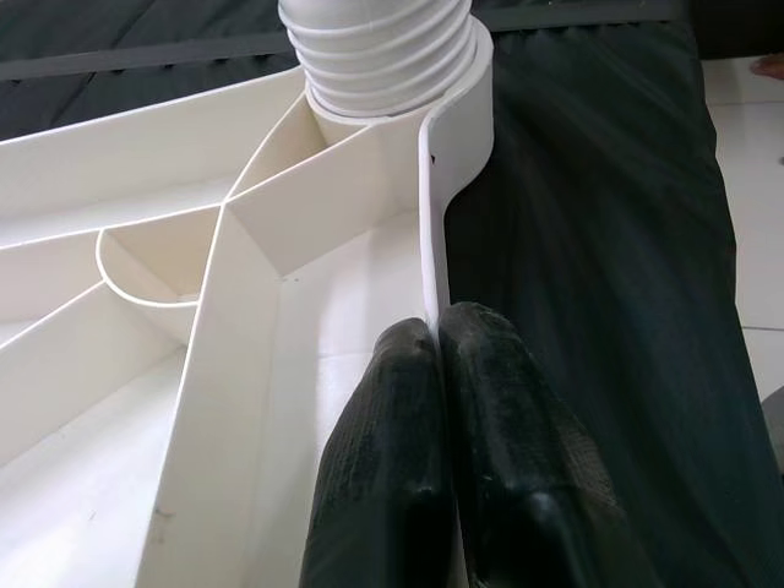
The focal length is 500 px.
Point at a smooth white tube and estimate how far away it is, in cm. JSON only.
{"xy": [376, 58], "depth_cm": 13.3}
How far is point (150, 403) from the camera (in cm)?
16.1
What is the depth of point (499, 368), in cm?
6.7
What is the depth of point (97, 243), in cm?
16.4
